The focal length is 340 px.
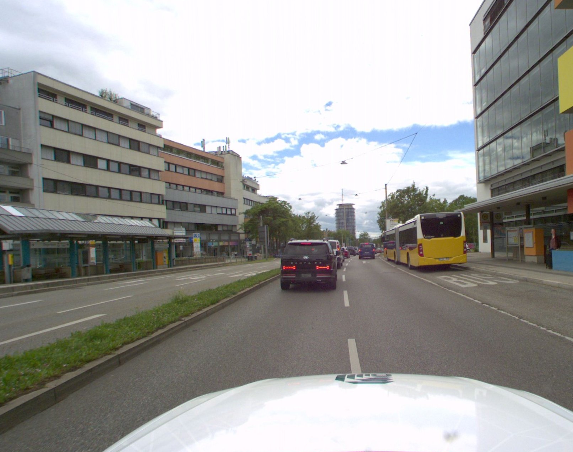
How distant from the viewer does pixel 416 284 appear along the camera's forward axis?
1210 cm

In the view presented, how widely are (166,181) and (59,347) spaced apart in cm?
6917

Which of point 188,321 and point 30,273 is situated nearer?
point 188,321

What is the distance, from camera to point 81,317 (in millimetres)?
9218

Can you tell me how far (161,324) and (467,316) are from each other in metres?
5.77

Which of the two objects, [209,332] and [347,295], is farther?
[347,295]

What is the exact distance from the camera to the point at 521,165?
23668 millimetres

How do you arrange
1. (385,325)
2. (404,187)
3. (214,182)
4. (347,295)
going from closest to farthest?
(385,325) → (347,295) → (404,187) → (214,182)

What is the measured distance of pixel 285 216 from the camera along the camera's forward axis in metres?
74.9

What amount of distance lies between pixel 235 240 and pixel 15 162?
4105 centimetres

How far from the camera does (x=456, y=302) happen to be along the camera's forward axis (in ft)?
26.2

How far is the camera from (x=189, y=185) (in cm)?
7623

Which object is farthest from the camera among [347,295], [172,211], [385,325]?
[172,211]

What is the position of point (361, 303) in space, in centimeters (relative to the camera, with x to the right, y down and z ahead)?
(199, 202, 871)

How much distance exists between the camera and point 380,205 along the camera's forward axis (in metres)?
55.1

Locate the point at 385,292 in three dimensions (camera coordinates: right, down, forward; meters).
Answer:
(3.18, 2.09, 10.45)

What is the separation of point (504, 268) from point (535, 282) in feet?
11.8

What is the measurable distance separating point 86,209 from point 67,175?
4467mm

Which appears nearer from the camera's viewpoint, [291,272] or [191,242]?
[291,272]

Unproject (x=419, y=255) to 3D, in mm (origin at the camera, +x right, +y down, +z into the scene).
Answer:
(6899, 1513, 16662)

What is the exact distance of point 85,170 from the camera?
168ft

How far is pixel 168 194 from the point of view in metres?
68.4

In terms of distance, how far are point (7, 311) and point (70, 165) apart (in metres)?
43.0
